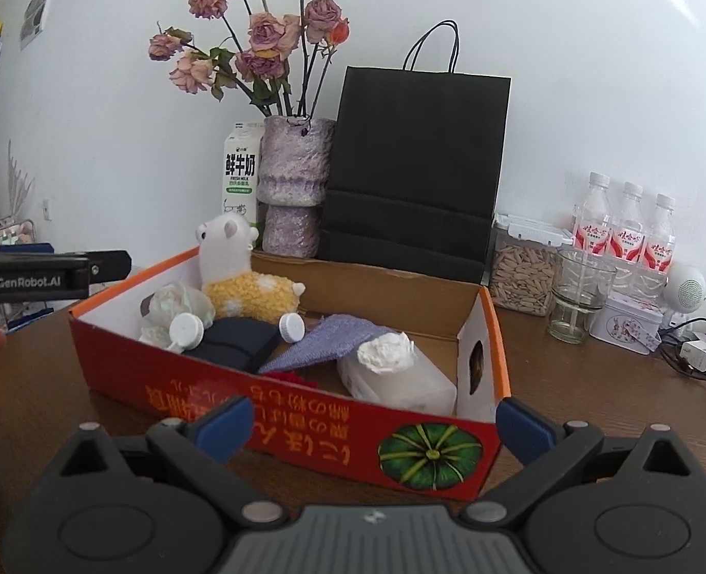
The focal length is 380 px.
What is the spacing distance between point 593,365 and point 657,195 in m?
0.329

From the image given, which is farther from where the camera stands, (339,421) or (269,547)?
(339,421)

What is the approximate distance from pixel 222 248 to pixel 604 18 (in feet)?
2.209

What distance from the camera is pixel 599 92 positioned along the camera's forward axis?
1.500 ft

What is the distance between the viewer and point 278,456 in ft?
0.750

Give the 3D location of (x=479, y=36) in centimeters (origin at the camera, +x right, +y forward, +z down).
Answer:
(19.9, 50.7, -41.8)

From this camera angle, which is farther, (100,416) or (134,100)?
(134,100)

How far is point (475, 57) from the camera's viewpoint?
52.2cm

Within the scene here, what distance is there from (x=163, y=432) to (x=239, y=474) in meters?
0.163

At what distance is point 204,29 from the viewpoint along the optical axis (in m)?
0.689

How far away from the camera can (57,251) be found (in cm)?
121.4

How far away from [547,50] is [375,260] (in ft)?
1.492

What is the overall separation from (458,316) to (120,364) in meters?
0.329

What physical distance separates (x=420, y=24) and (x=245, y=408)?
26.00 inches

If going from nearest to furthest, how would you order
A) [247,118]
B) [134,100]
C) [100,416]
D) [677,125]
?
[100,416], [677,125], [247,118], [134,100]

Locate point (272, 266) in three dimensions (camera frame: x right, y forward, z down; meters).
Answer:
(-0.093, 0.436, -0.024)

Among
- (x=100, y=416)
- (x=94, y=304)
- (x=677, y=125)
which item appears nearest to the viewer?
(x=100, y=416)

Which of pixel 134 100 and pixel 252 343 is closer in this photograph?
pixel 252 343

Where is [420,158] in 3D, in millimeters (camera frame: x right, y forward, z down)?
(93, 512, -182)

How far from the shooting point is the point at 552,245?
46.1 cm

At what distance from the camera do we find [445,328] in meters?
0.410

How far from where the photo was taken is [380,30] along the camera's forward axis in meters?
0.564

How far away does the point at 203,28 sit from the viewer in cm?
69.0
